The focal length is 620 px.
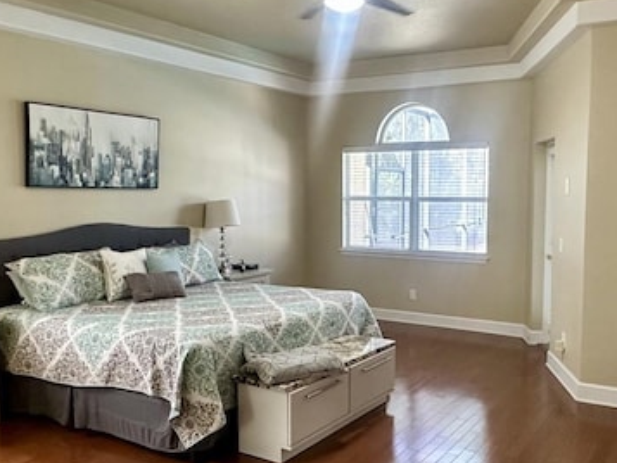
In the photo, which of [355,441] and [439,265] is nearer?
[355,441]

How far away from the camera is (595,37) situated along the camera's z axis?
4110 mm

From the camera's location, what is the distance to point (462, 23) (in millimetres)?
5234

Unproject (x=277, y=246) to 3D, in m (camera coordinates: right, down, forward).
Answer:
(-0.34, 0.17, 7.16)

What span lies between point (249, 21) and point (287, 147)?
2007 mm

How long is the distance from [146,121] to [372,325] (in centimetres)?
266

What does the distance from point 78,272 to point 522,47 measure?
13.6ft

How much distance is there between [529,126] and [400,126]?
1.54m

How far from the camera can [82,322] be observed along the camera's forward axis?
393 cm

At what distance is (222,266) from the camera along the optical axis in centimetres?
618

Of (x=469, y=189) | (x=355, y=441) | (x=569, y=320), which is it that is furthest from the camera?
(x=469, y=189)

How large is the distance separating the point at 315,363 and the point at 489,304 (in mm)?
3398

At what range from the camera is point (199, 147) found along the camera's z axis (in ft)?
19.9

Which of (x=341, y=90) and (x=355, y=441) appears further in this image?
(x=341, y=90)

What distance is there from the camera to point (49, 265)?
14.6 ft

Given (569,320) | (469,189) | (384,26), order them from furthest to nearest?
1. (469,189)
2. (384,26)
3. (569,320)

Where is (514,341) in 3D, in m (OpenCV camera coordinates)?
(2.06, 1.10, 5.99)

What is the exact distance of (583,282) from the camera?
14.0 feet

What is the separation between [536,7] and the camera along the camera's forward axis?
469 cm

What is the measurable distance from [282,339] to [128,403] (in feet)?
3.11

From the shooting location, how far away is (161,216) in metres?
5.75

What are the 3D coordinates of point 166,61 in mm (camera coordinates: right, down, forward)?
(-1253, -1523, 5666)

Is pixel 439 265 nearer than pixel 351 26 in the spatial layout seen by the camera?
No
